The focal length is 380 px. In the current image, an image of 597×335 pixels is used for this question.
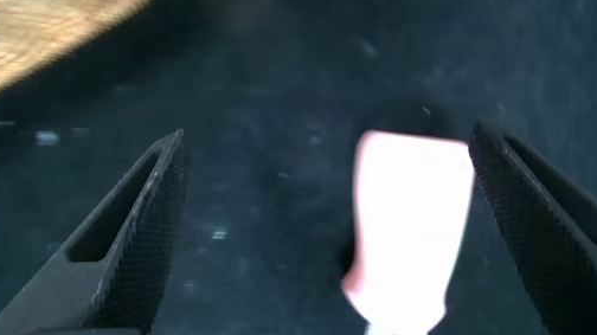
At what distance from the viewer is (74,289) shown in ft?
0.23

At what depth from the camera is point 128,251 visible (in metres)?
0.08

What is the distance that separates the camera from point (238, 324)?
0.633ft

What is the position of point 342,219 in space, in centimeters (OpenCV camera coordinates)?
(2.2, 2.6, 19.3)

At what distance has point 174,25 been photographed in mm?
171

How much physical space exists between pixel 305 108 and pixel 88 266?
0.416 ft

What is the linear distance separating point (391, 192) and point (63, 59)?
0.16m

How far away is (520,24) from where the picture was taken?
192 mm

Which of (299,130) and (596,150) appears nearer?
(299,130)

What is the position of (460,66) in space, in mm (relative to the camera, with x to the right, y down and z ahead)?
(82, -51, 190)

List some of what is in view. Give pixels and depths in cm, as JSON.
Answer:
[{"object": "tube", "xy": [409, 233], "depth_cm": 17.3}]

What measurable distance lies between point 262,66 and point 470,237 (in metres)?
0.14

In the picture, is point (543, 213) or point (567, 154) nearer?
point (543, 213)

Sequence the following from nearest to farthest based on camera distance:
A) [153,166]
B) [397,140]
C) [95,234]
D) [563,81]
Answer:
[95,234]
[153,166]
[397,140]
[563,81]

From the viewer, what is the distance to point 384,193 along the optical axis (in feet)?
0.55

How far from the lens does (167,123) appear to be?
0.18 meters

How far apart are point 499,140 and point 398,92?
89 millimetres

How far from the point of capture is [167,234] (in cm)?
10.2
